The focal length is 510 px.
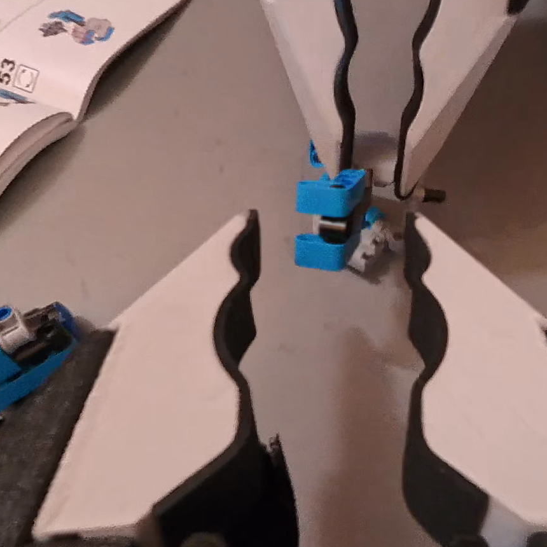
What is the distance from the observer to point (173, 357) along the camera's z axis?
8.9cm

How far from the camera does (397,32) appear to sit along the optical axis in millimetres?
286

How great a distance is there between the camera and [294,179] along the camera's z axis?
0.240 metres

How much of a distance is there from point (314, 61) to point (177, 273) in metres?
0.077

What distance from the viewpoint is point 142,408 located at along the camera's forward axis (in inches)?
3.17

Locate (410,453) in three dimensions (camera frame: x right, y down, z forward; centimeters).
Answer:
(2.1, 2.7, 7.6)

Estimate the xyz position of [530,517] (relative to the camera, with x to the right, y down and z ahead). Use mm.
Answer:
(32, 30, 59)

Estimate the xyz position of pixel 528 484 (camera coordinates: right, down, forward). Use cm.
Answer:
(3.3, 2.7, 6.3)

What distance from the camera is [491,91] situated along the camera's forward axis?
0.859 ft

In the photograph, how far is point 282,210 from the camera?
0.233m

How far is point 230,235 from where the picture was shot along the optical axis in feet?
0.401

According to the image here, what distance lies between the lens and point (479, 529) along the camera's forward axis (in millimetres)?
65

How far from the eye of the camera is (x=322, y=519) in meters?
0.174
